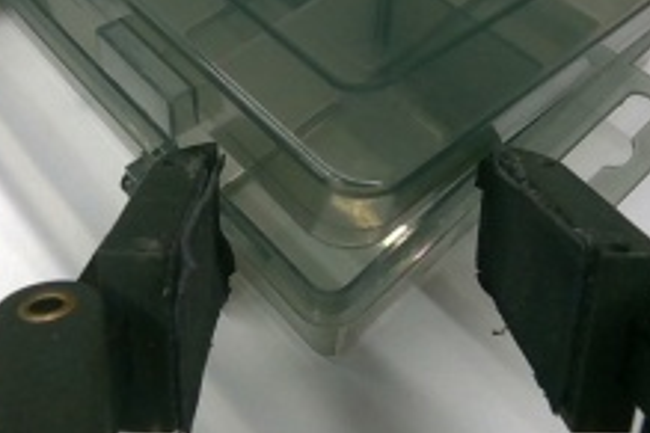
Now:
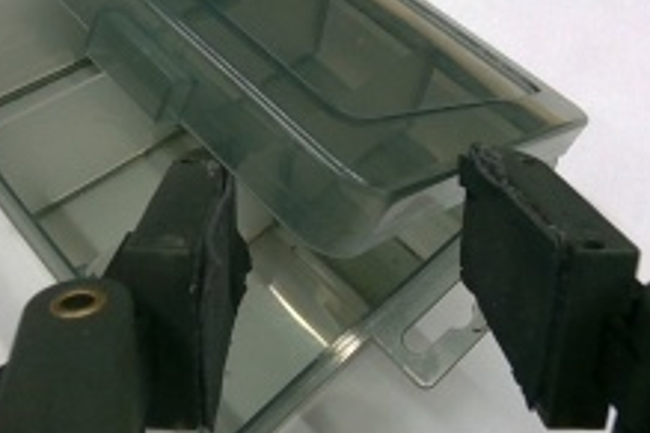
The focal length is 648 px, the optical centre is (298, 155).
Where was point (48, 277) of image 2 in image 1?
[128, 154]
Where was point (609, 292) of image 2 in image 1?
on the gripper
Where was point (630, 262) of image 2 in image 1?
on the gripper
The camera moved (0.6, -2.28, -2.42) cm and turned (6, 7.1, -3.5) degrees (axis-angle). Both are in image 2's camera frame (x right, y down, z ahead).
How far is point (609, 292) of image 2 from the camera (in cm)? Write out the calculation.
Match in image 1: it moves with the camera, so can't triangulate
Depth: about 7.2 cm
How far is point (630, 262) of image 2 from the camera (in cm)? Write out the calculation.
Match in image 1: it moves with the camera, so can't triangulate
Depth: about 7.1 cm
